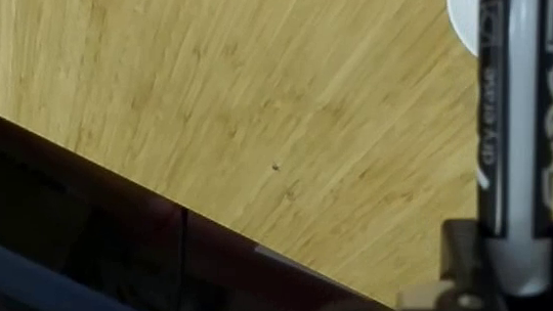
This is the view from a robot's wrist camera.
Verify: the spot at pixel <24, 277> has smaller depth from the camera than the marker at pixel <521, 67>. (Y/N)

N.

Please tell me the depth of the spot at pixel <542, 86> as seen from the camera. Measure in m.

It's about 0.145 m away.

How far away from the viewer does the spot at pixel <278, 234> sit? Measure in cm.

It's 62.0 cm away.

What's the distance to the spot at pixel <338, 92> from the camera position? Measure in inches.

Looks like 17.5 in.

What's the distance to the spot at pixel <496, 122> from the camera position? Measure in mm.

Depth: 149 mm.

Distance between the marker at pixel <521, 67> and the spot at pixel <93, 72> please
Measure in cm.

About 41.0 cm.

